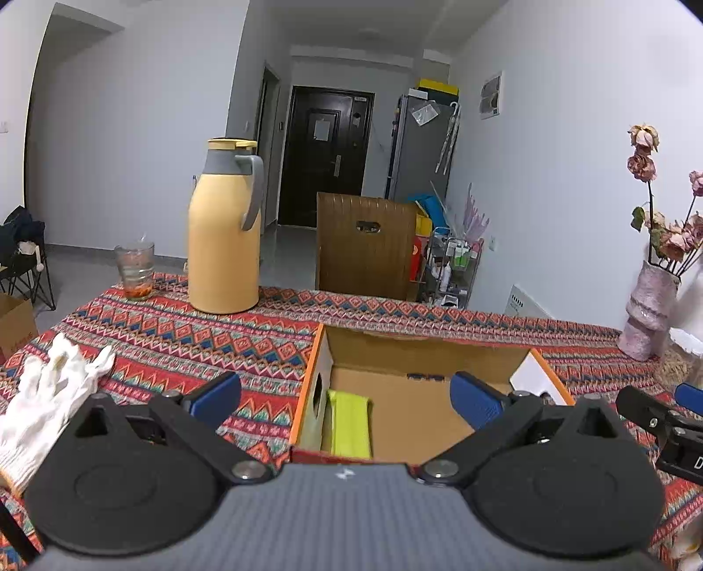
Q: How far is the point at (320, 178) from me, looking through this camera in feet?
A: Maybe 15.0 feet.
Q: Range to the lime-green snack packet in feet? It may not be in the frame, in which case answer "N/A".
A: It's 1.1 feet away.
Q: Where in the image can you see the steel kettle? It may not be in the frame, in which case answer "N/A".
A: N/A
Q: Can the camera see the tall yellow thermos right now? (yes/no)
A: yes
